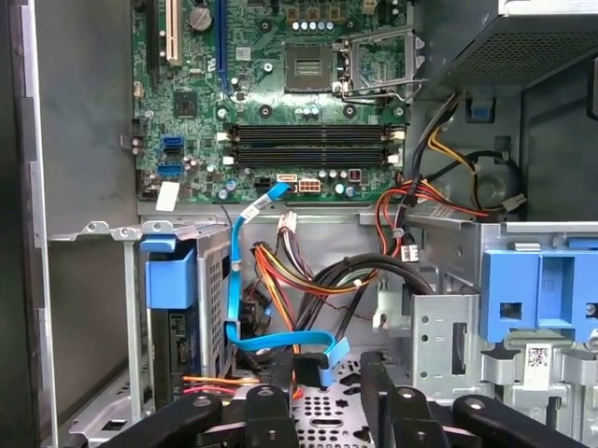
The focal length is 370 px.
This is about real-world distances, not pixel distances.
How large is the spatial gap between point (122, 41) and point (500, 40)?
0.976ft

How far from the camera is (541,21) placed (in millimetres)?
191

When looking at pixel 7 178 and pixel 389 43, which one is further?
pixel 389 43

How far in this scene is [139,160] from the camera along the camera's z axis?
336 mm

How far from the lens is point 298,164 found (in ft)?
1.078

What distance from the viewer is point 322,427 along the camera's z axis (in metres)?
0.248

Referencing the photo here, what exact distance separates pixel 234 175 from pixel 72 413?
8.41 inches

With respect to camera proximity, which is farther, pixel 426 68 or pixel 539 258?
pixel 426 68

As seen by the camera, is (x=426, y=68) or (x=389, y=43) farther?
(x=389, y=43)

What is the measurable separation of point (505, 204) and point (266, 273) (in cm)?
22.1

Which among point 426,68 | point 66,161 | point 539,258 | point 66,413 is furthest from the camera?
point 426,68

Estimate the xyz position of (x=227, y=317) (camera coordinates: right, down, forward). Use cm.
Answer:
(-5.3, 6.5, 27.2)

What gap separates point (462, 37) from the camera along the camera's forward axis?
0.229 metres

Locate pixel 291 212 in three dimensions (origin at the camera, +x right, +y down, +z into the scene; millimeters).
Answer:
(-7, -15, 338)

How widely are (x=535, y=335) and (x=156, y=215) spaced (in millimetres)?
310

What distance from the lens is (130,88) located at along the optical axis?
1.091 ft

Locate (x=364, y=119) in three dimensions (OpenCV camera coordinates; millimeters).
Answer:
(59, -98, 330)

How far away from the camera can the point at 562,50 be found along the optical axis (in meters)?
0.227

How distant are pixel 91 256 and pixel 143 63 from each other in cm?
18.0

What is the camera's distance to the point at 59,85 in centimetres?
24.0

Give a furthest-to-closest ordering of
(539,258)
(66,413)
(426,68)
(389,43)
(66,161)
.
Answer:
(389,43), (426,68), (66,161), (66,413), (539,258)

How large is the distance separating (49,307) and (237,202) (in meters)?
0.181

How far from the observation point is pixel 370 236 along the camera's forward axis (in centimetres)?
35.0
